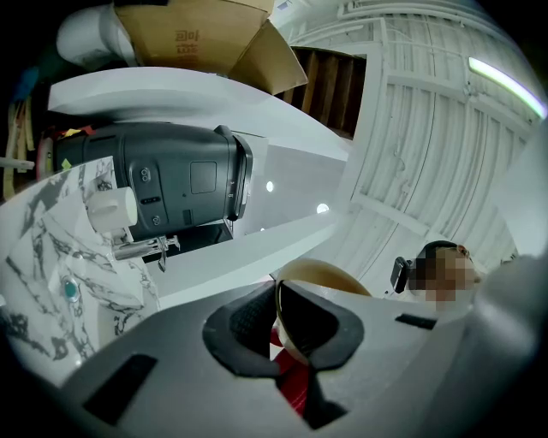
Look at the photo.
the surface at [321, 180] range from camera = 3.32 m.
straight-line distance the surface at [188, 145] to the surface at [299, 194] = 3.67 m.
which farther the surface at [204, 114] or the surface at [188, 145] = The surface at [204, 114].
